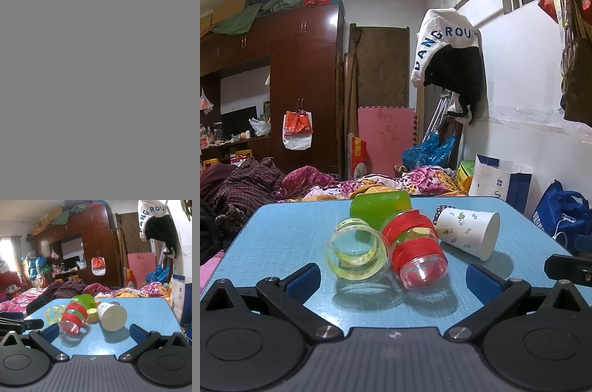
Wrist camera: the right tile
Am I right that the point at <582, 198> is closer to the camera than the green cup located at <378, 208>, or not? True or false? False.
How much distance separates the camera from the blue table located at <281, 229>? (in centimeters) About 34.2 cm.
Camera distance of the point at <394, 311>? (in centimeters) About 20.9 cm.
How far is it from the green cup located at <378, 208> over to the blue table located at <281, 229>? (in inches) About 6.8 in.
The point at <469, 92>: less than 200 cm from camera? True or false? True.
